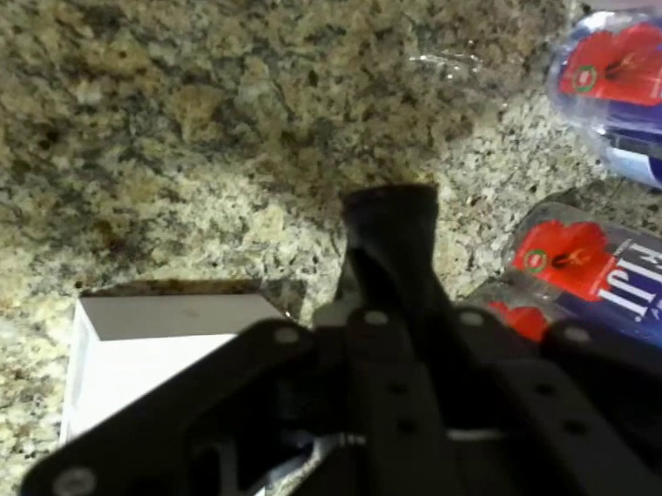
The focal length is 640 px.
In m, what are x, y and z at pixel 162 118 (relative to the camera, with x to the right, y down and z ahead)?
(-0.078, -0.060, 0.287)

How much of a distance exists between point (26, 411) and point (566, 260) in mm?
322

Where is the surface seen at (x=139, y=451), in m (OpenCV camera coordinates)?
(-0.027, 0.029, 0.089)

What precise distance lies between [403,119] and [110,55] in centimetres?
16.8

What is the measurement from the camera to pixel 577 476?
0.08 metres

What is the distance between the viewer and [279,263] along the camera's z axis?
0.35 meters

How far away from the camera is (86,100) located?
0.27m

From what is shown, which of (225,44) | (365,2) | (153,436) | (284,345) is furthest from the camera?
(365,2)

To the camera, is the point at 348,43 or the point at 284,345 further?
the point at 348,43

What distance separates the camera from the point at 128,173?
0.29 m

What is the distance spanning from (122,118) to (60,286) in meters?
0.08

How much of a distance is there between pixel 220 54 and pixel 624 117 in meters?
0.23

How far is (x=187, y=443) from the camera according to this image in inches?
3.62

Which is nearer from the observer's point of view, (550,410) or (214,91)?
(550,410)

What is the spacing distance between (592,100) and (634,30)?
0.04 metres

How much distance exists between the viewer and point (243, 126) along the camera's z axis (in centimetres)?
31.1

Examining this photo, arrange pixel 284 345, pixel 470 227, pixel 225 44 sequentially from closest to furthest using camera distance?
pixel 284 345 → pixel 225 44 → pixel 470 227

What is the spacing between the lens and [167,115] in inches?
11.31

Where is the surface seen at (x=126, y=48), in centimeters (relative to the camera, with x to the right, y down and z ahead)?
(-8.8, -8.6, 26.7)

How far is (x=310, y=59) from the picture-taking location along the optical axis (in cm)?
31.8

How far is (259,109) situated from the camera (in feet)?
1.02

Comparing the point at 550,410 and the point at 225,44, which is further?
the point at 225,44

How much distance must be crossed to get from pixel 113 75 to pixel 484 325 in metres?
0.21
